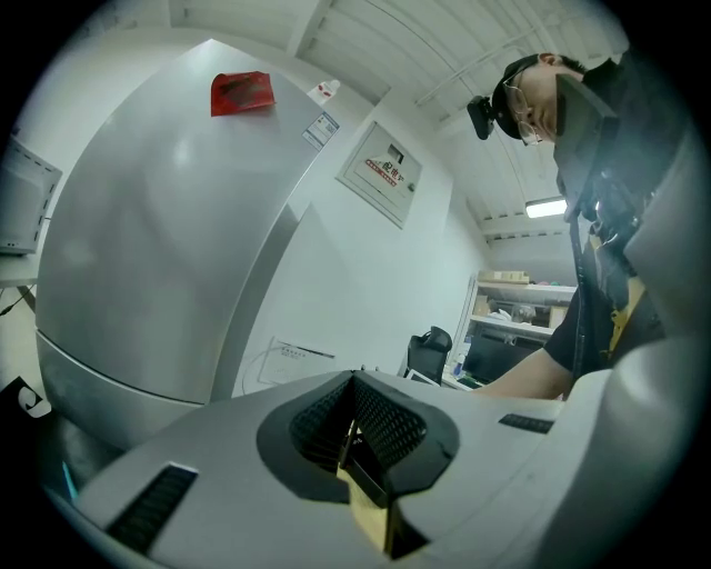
Q: Depth order question: does the point at x=452, y=200 come after the point at x=468, y=363 going away from the camera?
A: yes
Q: What's the depth of the point at x=493, y=330 in this frame in meters? Answer in a sentence.
A: The point at x=493, y=330 appears at a camera distance of 1.89 metres.
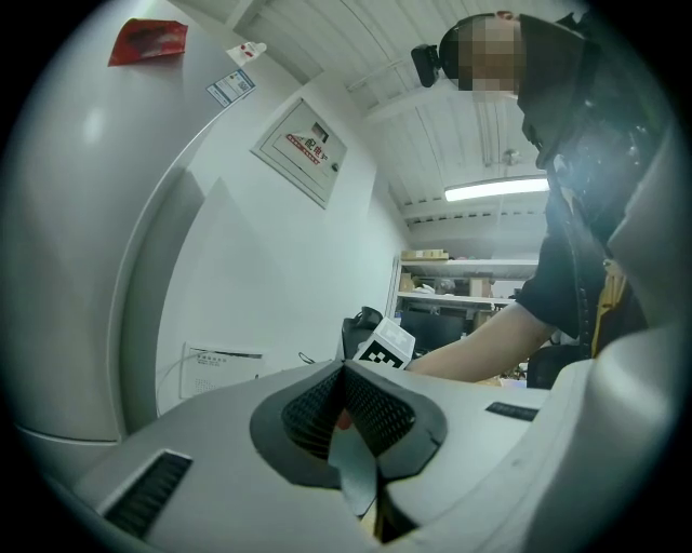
Q: Depth order question: does the point at x=354, y=181 come after the point at x=294, y=238 going away from the camera?
A: yes
Q: What's the depth of the point at x=361, y=302 in this frame in meters? Answer in a sentence.
A: The point at x=361, y=302 appears at a camera distance of 1.56 metres.
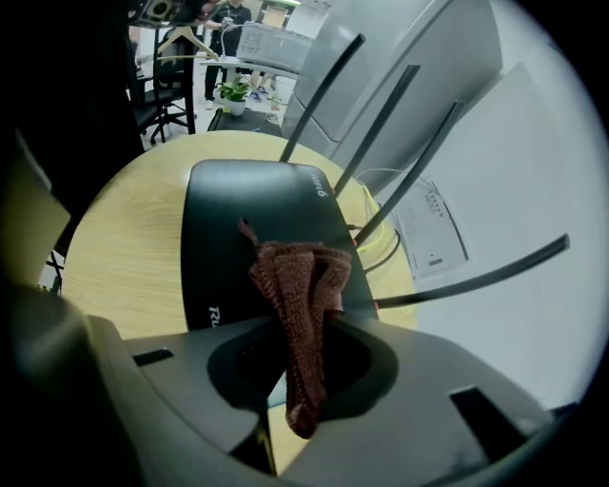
Q: Depth order question: does the point at x=191, y=142 come after the point at x=192, y=227 going away from the camera?
A: yes
Q: What's the depth of the point at x=262, y=109 in this frame in meters? Answer in a sentence.
A: The point at x=262, y=109 appears at a camera distance of 1.66 metres.
